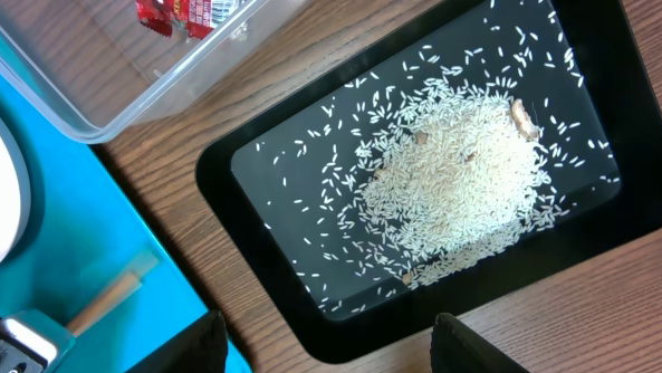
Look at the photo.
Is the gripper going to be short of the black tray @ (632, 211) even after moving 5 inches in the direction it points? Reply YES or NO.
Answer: YES.
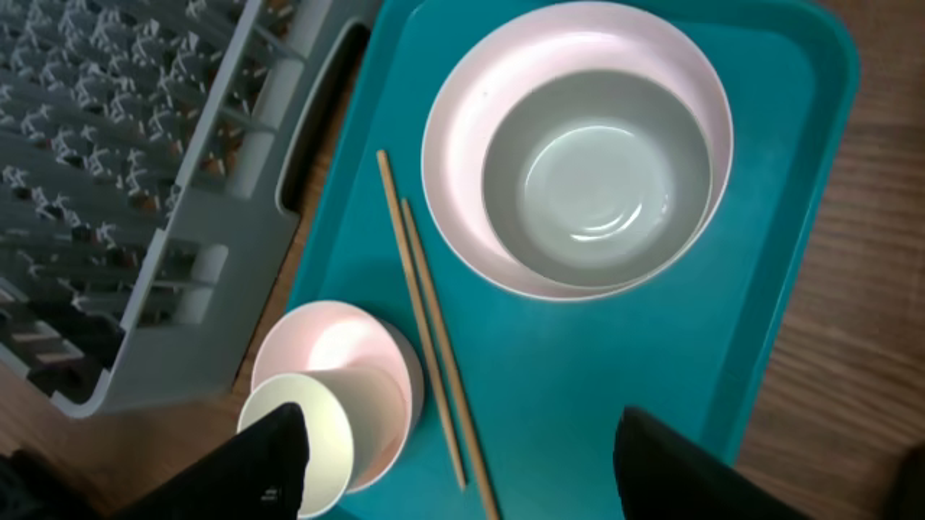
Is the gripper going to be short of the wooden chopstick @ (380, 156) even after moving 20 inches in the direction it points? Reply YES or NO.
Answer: NO.
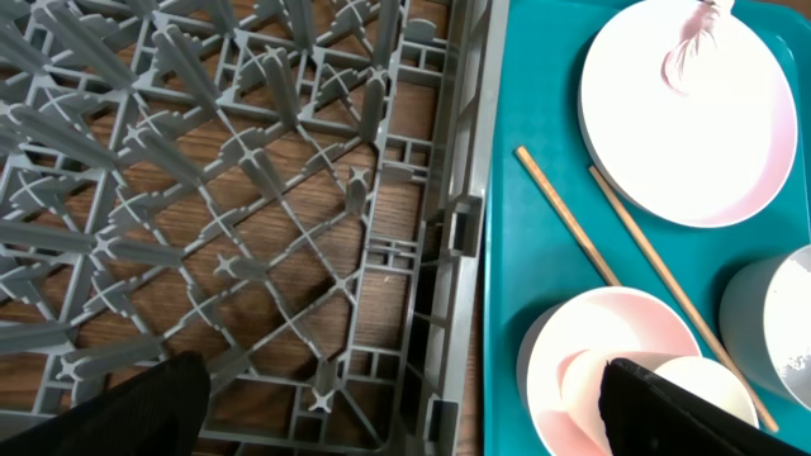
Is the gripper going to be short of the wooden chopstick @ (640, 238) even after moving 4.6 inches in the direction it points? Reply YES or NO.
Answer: YES.
